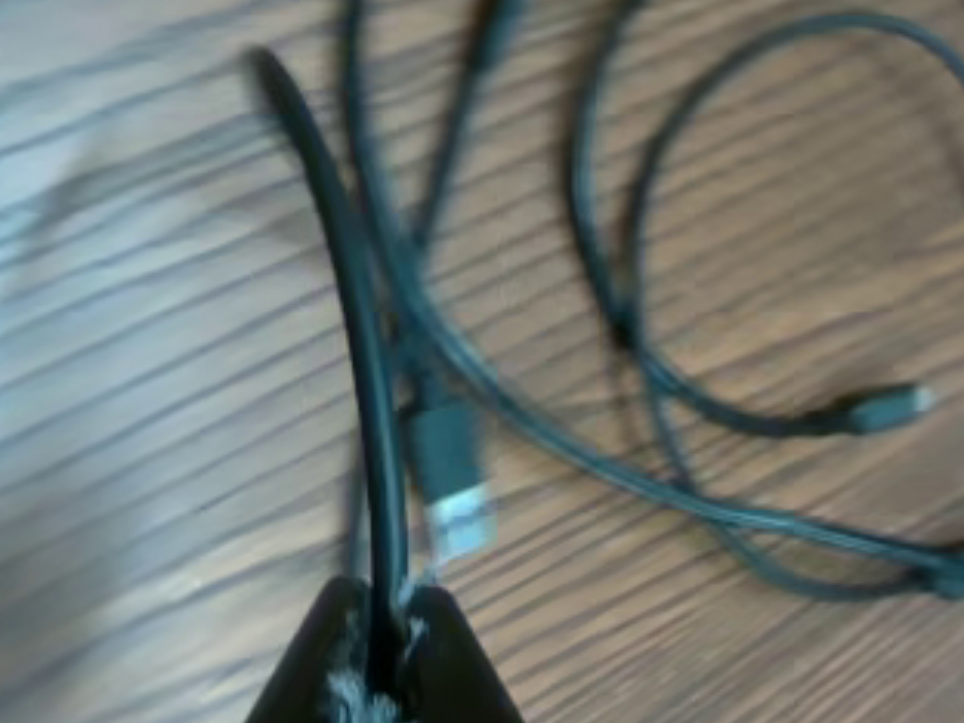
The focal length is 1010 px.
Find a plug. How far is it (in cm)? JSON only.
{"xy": [443, 427], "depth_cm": 19.1}
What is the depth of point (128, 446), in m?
0.168
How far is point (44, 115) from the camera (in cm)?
16.6
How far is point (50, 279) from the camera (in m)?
0.164
